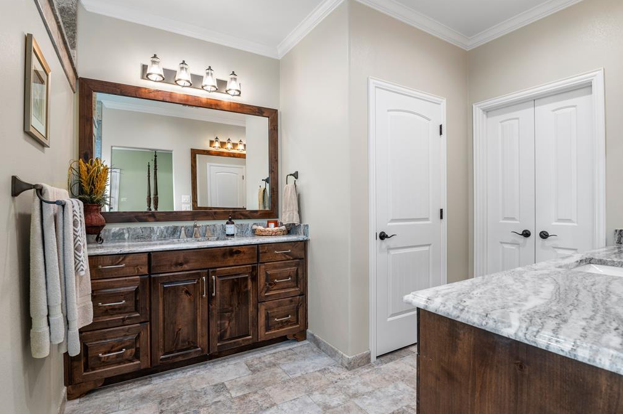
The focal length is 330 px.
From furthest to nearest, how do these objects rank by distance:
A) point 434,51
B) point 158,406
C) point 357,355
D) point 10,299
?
point 434,51, point 357,355, point 158,406, point 10,299

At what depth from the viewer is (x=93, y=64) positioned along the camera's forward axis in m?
2.54

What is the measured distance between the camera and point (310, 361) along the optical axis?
8.30ft

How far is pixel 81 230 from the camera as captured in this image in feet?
4.96

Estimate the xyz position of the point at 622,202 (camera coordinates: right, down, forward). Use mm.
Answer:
(2105, -28, 2221)

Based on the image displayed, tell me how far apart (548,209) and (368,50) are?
1.92 m

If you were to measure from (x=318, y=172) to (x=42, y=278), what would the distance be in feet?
6.40

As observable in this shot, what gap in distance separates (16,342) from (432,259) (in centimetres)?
271

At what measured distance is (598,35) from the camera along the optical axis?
91.4 inches

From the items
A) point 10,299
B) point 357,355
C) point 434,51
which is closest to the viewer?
point 10,299

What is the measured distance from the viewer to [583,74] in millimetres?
2392

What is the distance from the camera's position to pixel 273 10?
265 centimetres

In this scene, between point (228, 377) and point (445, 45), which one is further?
point (445, 45)

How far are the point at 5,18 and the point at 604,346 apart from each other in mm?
1761

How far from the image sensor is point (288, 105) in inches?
126

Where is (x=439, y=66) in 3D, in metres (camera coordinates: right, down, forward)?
(1.14, -1.26, 2.94)

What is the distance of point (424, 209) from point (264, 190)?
1.51 metres

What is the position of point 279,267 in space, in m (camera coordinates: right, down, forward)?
(-0.27, 0.50, 2.75)

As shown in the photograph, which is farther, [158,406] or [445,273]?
[445,273]

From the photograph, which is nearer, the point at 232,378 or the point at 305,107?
the point at 232,378

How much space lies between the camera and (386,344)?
261cm

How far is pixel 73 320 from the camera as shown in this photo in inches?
53.2

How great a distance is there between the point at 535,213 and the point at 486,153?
2.27 feet
